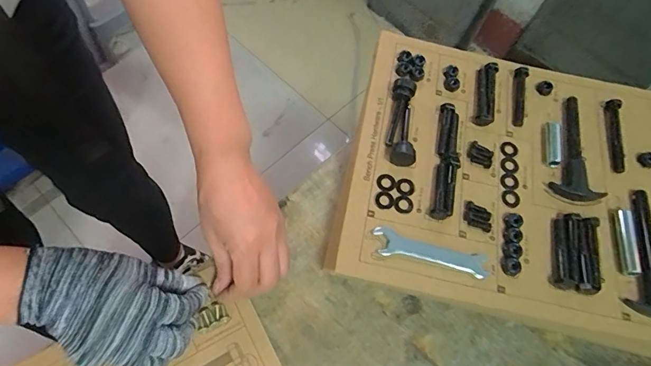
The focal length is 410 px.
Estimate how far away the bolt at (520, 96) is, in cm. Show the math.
Opposite edges: (522, 66), (515, 126)
Real size across the view ≈ 7.2 cm
Size in the image = √((522 − 515)² + (126 − 66)²) = 60 px
Depth = focal length × real size ÷ size in the image = 410 × 7.2 ÷ 60 = 49.2 cm
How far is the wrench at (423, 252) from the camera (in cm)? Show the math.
Opposite edges: (371, 233), (485, 262)
Real size across the view ≈ 11.5 cm
Size in the image = √((485 − 371)² + (262 − 233)²) = 118 px
Depth = focal length × real size ÷ size in the image = 410 × 11.5 ÷ 118 = 40.0 cm
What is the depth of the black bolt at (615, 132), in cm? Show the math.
Opposite edges: (612, 99), (616, 173)
Real size across the view ≈ 8.8 cm
Size in the image = √((616 − 612)² + (173 − 99)²) = 74 px
Depth = focal length × real size ÷ size in the image = 410 × 8.8 ÷ 74 = 48.8 cm
